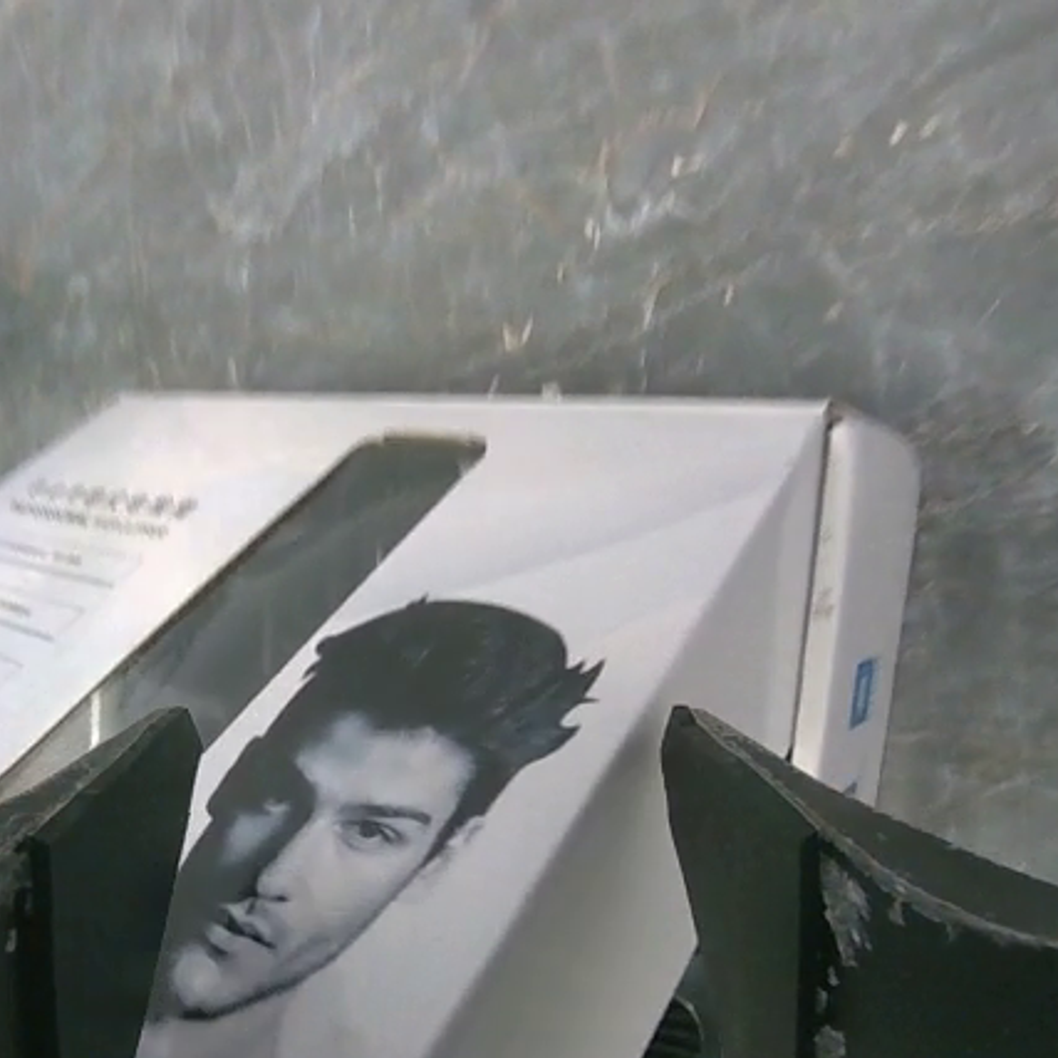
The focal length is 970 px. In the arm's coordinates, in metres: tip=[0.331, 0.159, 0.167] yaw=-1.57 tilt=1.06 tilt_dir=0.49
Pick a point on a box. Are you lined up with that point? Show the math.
Box: pixel (454, 605)
Where the gripper would land, going straight down: (465, 726)
Error right in the picture ≈ -0.019 m
Error up in the picture ≈ 0.019 m
Picture right, in the arm's axes = (cos(yaw), sin(yaw)) = (cos(-1.57), sin(-1.57)) = (0.001, -1.000)
Picture up, in the arm's axes = (-sin(yaw), cos(yaw)) = (1.000, 0.001)
Move = error right * picture right + error up * picture up = -0.019 * (0.001, -1.000) + 0.019 * (1.000, 0.001) = (0.019, 0.019) m
Target = tip + move = (0.331, 0.159) + (0.019, 0.019) = (0.350, 0.178) m
Distance to move = sqrt(0.019^2 + 0.019^2) = 0.027 m
Lined up (within 0.02 m)? 0.027 >= 0.02, so no
